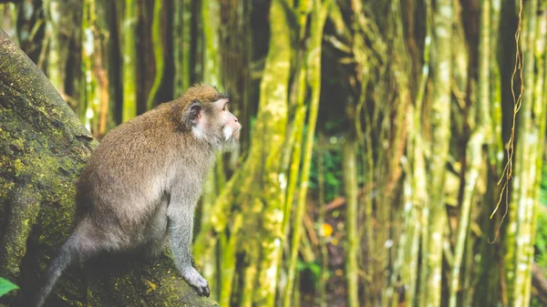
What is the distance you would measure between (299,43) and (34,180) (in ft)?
9.02

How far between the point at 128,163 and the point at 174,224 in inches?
12.2

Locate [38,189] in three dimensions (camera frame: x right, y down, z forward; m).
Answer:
(-0.75, 0.11, 2.03)

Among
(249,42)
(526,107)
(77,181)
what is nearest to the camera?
(77,181)

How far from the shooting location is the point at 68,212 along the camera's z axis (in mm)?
2121

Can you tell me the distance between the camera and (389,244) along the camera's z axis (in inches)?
208

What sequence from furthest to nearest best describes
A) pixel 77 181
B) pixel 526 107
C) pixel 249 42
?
1. pixel 249 42
2. pixel 526 107
3. pixel 77 181

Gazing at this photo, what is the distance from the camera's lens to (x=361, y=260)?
21.0ft

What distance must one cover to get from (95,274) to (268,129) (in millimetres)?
2300

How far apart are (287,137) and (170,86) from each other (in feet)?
3.83

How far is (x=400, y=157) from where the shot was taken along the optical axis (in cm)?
501

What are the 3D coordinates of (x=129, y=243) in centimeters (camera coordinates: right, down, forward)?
(-51, 32, 226)

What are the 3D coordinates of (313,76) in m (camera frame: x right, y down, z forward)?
(0.27, -0.54, 4.41)

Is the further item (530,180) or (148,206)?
(530,180)

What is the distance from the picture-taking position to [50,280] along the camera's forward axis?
1.94 m

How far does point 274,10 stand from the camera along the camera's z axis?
4469 mm

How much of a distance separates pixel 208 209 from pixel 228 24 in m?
1.39

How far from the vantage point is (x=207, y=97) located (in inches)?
111

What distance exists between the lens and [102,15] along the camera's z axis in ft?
15.6

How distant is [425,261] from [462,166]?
2.50 feet

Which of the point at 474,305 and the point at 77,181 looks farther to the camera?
the point at 474,305

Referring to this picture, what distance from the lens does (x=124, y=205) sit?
234cm

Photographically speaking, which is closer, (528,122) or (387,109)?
(528,122)
